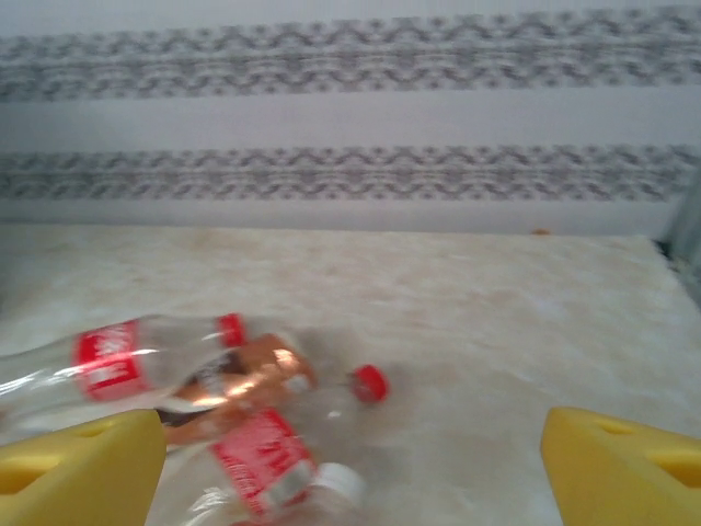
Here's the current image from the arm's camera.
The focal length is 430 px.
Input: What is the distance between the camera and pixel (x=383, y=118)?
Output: Estimated at 48.1 centimetres.
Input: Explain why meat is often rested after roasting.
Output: Resting lets the juices settle back through the meat, so less runs out when it is carved.
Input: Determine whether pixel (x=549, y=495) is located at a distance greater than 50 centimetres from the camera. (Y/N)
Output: N.
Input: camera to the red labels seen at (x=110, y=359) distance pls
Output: Roughly 33.8 centimetres.
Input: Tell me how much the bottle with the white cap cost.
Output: Can't tell from the photo.
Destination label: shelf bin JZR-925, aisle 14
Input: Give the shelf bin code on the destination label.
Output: JZR-925
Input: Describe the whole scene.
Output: Several bottles lie on their sides in a cluster at the lower left of a pale, marbled surface, including clear ones with red labels and a copper-coloured one. Behind them is a light wall with grey patterned bands. Two yellow gripper fingers reach in from the lower left and lower right edges.
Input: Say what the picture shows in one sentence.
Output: A slightly blurry view from between two yellow gripper fingers shows a group of bottles lying on a pale surface in front of a patterned wall.
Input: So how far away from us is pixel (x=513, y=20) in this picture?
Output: Pixel (x=513, y=20) sits about 40.8 centimetres away.
